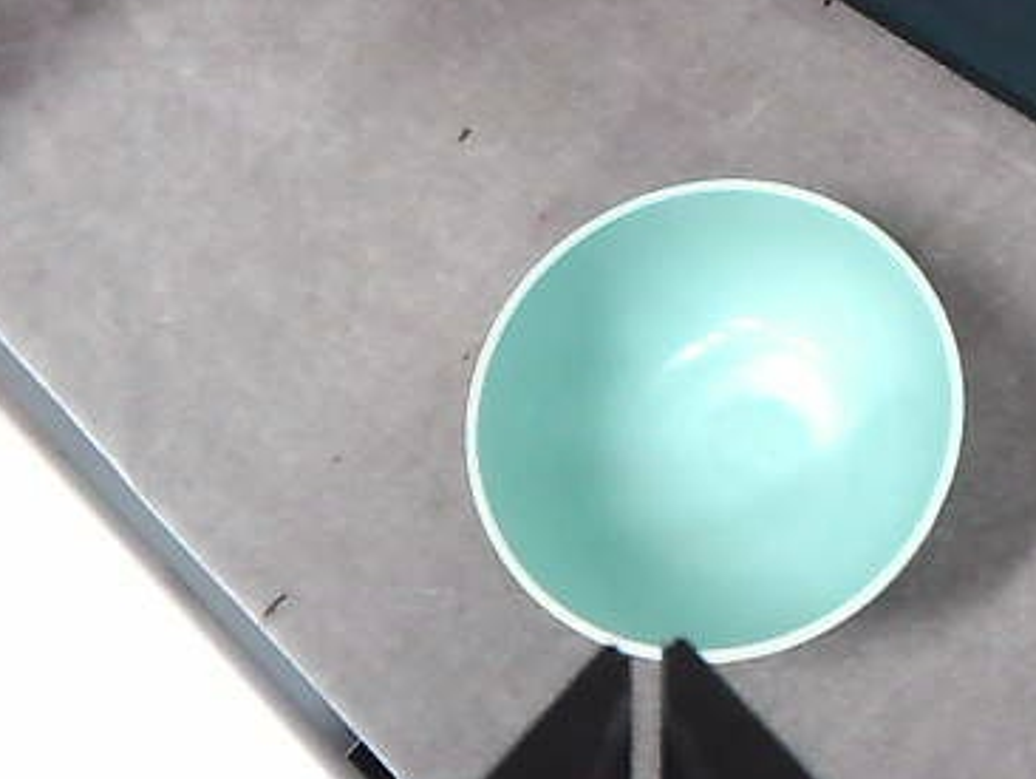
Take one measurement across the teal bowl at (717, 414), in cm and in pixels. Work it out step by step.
Real size: about 12.3 cm
Opposite edges: (468, 420), (963, 420)
Size in pixels = 963 - 468 = 495 px
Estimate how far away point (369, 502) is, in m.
0.381
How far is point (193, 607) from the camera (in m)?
0.387
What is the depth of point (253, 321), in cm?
41.3
